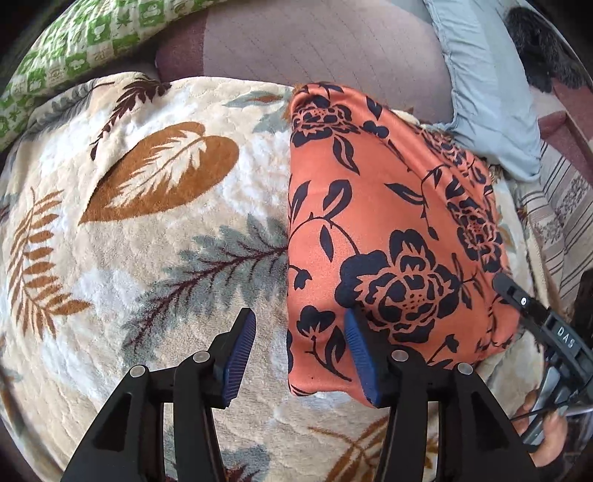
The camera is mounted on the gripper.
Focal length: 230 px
(1) How far from the surface at x=348, y=419 is the leaf-print blanket at pixel x=155, y=229 (centimetres)?
Solution: 22.0 centimetres
(2) Depth to the surface at x=201, y=248, please. Answer in centimetres.
Solution: 16.6 centimetres
(3) What's the camera depth reading for the surface at x=345, y=271 (centimetres)?
Solution: 12.2 centimetres
(4) Next: the orange floral garment at pixel x=389, y=229 or the leaf-print blanket at pixel x=155, y=229, which is closer to the camera?
Solution: the orange floral garment
